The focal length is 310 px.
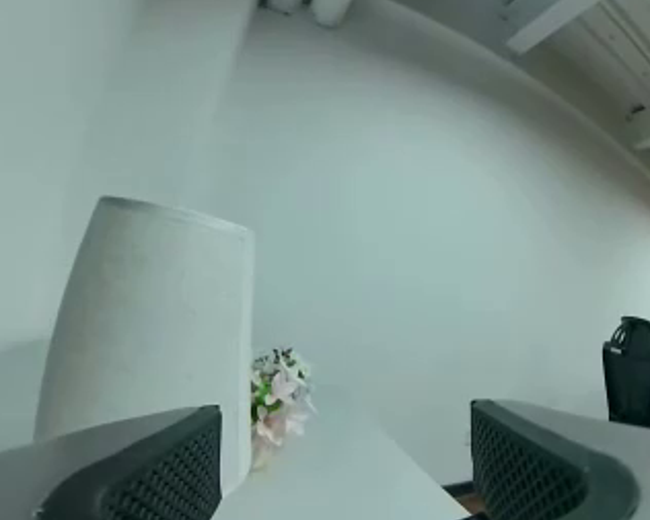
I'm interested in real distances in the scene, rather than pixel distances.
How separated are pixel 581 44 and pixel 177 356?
8.494 feet

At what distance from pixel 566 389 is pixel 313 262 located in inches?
72.15

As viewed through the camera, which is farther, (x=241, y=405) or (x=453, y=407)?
(x=453, y=407)

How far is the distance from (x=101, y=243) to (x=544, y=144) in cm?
214.5

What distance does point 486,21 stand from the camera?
1368mm

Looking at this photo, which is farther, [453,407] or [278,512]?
[453,407]

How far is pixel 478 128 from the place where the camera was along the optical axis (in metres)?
1.442

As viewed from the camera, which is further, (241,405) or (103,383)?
(241,405)

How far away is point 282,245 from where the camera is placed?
1198mm

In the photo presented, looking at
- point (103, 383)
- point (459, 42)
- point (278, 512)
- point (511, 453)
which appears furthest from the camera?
point (459, 42)

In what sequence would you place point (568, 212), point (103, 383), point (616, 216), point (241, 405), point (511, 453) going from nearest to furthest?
point (511, 453), point (103, 383), point (241, 405), point (568, 212), point (616, 216)

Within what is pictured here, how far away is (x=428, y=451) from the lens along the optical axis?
135.1 centimetres

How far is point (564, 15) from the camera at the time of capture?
104.8 centimetres

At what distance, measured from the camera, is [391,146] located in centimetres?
131.9

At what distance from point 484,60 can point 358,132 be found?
0.966 meters

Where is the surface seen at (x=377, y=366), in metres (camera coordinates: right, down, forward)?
(0.223, 0.462, 1.288)

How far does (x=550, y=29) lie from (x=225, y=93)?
66.54 inches

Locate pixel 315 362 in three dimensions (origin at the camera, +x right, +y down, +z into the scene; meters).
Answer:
(-0.038, 0.416, 1.222)

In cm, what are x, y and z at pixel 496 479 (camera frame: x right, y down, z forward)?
(4.8, 6.3, 7.1)

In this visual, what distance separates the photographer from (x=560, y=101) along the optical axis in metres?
1.566

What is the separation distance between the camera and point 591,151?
1.711 meters

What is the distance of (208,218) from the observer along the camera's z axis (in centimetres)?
17.1

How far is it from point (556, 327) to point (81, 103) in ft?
7.970
